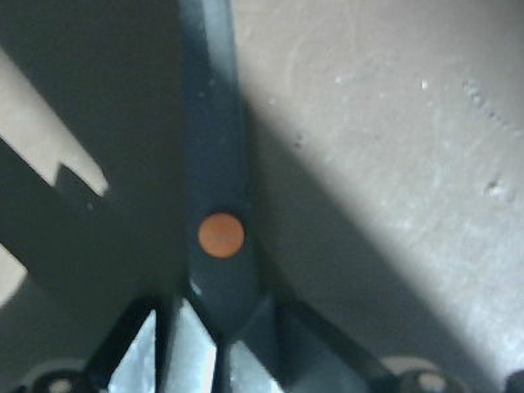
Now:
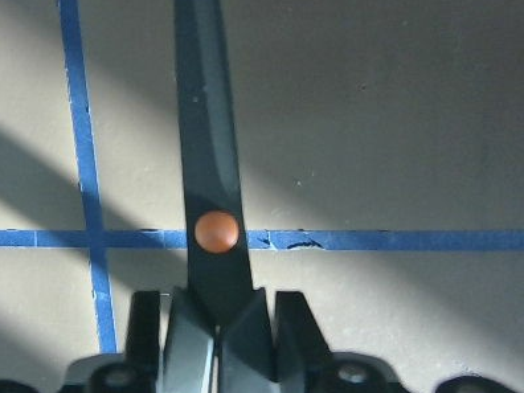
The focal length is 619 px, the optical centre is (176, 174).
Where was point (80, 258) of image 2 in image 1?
out of view
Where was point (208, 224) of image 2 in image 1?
moved
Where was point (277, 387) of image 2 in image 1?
moved
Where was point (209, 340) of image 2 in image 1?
moved
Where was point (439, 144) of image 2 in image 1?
out of view
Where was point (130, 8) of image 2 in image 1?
out of view
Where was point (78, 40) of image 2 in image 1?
out of view
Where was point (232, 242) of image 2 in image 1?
moved
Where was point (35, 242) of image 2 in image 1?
out of view
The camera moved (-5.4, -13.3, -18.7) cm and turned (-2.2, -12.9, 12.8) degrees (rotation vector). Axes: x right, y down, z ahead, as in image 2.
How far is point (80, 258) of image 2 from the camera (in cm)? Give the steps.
Same point in image 1: out of view, so can't triangulate
Depth ≈ 33.2 cm
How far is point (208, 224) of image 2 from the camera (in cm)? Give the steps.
Same point in image 1: it moved, so can't triangulate
Depth ≈ 14.2 cm
